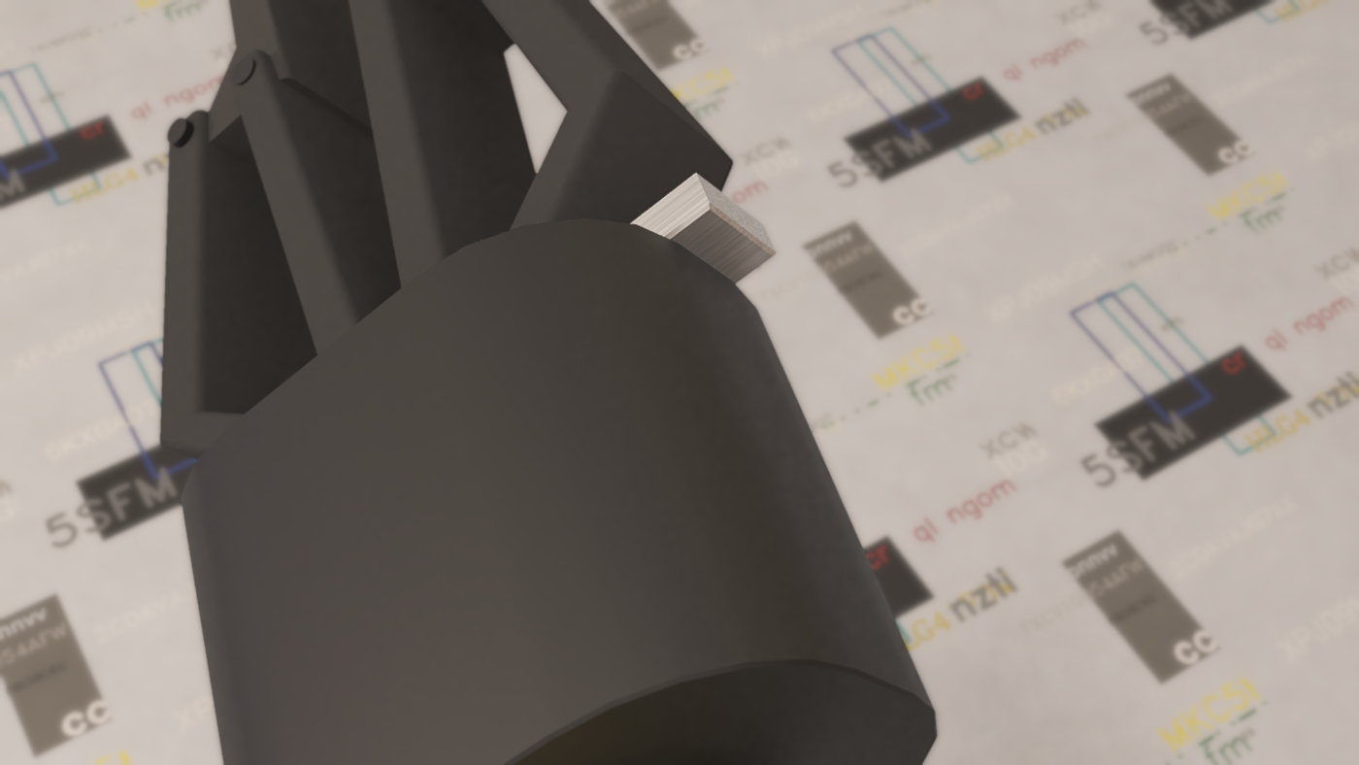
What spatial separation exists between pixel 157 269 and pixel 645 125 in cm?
119.3

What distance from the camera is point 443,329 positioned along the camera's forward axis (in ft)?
0.612

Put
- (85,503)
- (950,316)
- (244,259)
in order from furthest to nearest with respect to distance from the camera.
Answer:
(950,316), (85,503), (244,259)

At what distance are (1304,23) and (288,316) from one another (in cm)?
143.7

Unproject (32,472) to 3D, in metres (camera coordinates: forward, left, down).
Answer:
(1.224, 0.470, 0.065)

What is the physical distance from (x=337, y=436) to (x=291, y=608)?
0.020 meters

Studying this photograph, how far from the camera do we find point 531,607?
165 mm

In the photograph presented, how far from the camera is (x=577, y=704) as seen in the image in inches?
6.22

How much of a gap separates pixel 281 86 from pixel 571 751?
13.0 cm

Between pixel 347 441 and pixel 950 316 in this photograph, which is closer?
pixel 347 441

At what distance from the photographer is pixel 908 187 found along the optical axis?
1.395 meters

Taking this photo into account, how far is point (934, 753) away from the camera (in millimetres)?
1112

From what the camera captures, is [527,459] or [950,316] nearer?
[527,459]

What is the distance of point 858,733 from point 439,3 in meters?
0.130

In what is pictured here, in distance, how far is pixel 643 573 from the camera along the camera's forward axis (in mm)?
164

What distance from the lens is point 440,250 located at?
0.214m

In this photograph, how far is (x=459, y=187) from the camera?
0.227 m

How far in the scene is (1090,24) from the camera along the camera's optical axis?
4.952 ft

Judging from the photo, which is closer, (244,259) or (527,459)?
(527,459)

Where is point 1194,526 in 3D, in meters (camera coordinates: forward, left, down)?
(1.214, -0.371, 0.104)

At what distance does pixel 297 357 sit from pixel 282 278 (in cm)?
1.4

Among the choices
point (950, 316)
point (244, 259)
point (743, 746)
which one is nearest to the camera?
point (743, 746)

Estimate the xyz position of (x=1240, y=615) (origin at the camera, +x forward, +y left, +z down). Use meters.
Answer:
(1.174, -0.391, 0.163)
